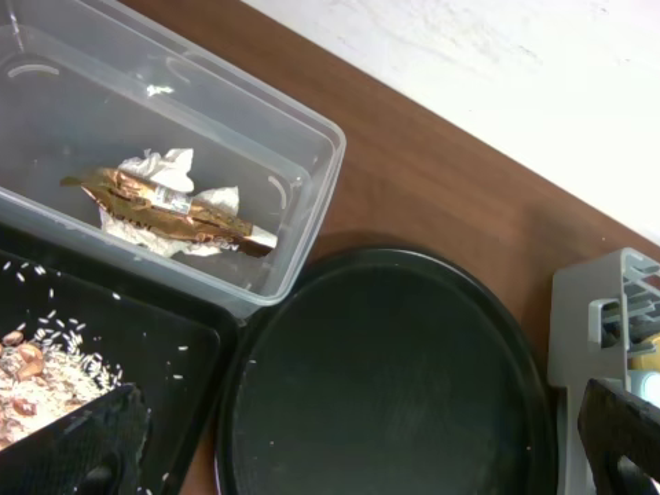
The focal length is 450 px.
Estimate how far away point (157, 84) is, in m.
0.43
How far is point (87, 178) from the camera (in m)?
0.35
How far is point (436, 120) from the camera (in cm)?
63.0
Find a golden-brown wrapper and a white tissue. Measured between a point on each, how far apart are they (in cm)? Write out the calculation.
Golden-brown wrapper: at (139, 201), depth ≈ 36.5 cm
White tissue: at (164, 171), depth ≈ 37.9 cm
Offset across the image ≈ 3.1 cm
Depth offset = 37.9 − 36.5 = 1.4 cm
Distance = √(offset across the image² + depth offset²) = √(3.1² + 1.4²) = 3.4 cm
